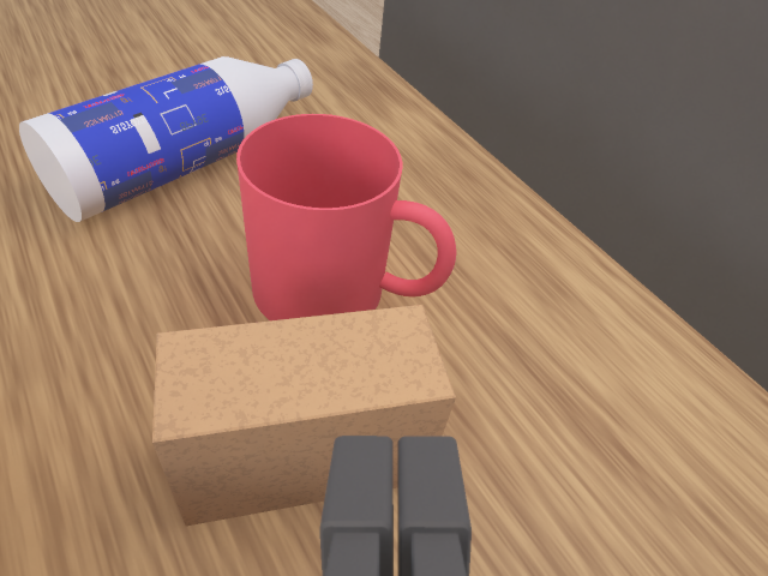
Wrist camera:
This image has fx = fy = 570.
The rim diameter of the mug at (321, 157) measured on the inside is 79mm.
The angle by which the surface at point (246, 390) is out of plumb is 90°.
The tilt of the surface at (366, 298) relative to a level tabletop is 89°.
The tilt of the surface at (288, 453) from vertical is 0°.
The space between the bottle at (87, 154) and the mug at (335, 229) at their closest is 82mm.
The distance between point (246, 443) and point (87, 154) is 222mm.
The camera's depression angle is 47°.
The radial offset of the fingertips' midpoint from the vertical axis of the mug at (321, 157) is 204mm.
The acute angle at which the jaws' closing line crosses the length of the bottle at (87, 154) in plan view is 48°.
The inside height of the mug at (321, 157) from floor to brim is 91mm.
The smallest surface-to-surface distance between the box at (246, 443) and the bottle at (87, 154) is 155mm.
